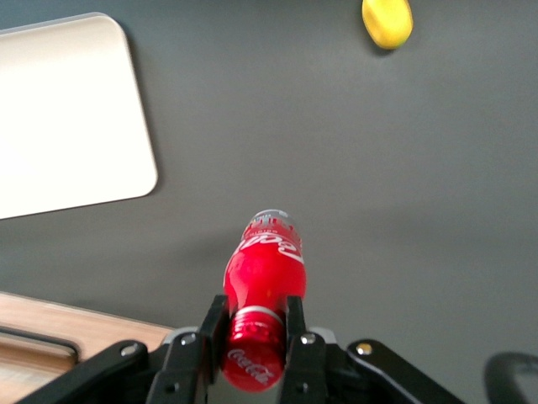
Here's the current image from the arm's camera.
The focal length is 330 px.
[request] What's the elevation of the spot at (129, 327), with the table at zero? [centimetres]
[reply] 2.8 centimetres.
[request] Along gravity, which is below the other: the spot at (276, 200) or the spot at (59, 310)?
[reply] The spot at (276, 200).
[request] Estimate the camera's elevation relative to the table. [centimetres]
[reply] 50.7 centimetres.
